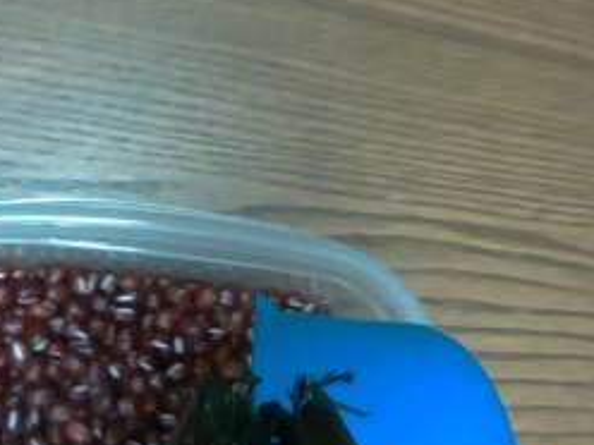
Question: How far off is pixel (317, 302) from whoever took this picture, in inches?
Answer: 9.7 inches

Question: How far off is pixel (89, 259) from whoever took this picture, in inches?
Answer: 8.6 inches

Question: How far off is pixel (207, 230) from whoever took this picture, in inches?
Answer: 8.2 inches

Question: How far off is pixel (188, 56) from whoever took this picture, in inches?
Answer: 11.4 inches

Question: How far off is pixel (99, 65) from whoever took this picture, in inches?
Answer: 11.0 inches

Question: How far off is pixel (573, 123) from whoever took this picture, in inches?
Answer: 13.6 inches

